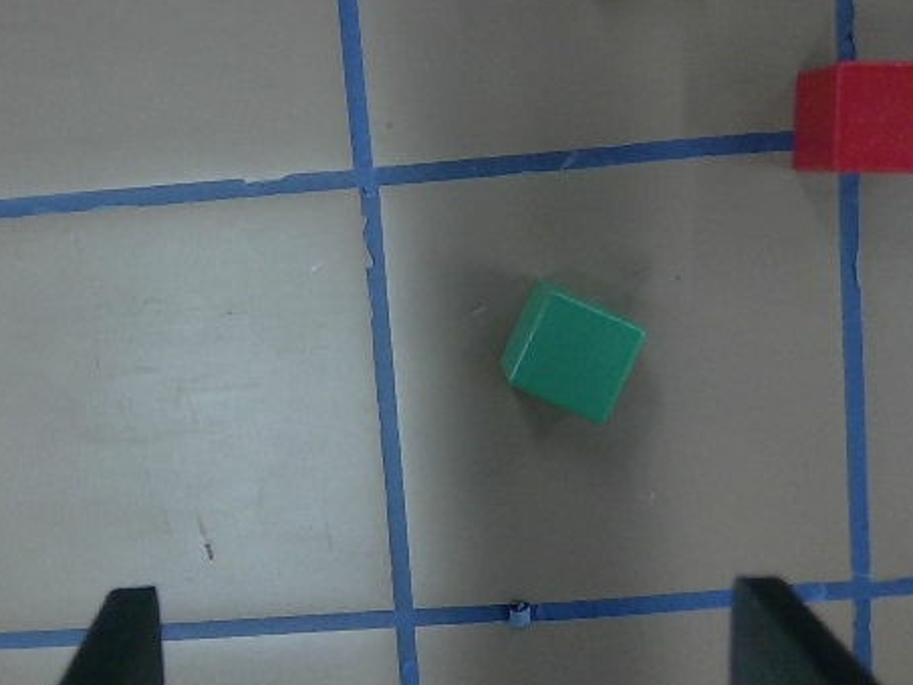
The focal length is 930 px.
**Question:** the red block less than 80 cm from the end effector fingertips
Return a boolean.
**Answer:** True

